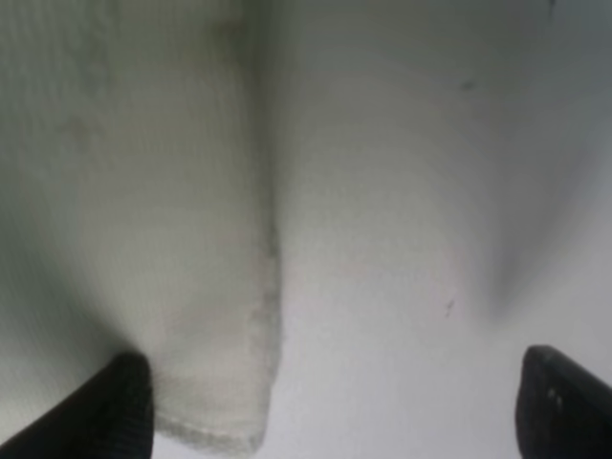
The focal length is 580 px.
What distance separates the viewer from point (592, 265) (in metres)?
0.12

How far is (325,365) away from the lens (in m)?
0.13

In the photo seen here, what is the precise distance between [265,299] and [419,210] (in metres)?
0.04

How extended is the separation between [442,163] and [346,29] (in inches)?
1.21

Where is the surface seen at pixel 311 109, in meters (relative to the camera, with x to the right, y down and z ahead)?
(0.001, -0.020, 0.099)

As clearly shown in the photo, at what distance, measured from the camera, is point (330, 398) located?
133mm

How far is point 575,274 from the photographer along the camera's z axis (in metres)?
0.12

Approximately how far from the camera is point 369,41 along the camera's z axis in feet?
0.31

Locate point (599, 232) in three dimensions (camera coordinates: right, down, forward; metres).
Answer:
(0.061, 0.001, 0.122)

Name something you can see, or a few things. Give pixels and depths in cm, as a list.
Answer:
- white towel (173,240): 11.2 cm

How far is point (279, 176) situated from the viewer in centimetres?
10.4

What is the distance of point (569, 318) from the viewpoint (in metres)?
0.13

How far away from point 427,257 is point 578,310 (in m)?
0.04

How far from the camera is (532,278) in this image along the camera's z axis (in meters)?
0.12

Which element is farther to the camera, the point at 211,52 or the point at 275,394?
the point at 275,394

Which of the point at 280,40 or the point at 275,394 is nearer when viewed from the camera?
the point at 280,40

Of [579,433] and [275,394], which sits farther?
[275,394]
